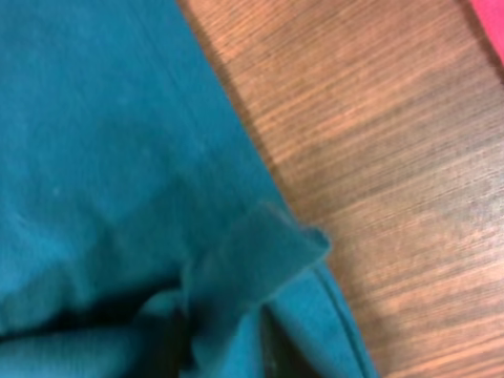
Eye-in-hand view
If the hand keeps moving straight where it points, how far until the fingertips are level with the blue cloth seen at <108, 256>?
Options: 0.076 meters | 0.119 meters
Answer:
0.076 meters
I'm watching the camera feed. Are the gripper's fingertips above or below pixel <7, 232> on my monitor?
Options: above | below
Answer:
below
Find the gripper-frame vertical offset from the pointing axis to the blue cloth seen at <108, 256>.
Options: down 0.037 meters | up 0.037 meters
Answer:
down 0.037 meters
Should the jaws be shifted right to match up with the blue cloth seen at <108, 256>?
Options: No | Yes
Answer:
No
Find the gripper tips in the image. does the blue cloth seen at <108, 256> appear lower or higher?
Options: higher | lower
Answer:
higher
